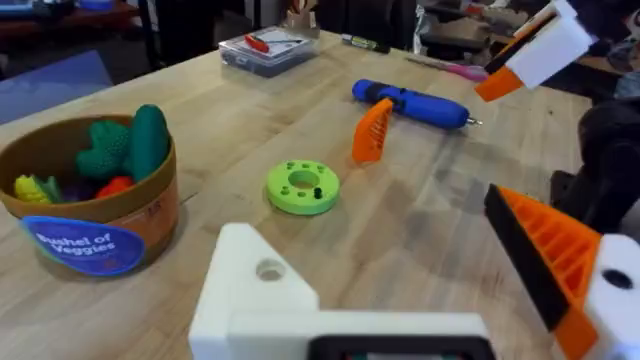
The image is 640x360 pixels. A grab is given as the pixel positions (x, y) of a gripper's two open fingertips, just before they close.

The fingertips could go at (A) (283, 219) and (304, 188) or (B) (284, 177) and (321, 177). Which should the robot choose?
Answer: A

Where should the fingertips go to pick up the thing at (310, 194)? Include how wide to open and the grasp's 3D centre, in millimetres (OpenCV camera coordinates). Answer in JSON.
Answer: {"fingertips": [[298, 223], [303, 187]], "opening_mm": 64, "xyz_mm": [-19, 24, 425]}

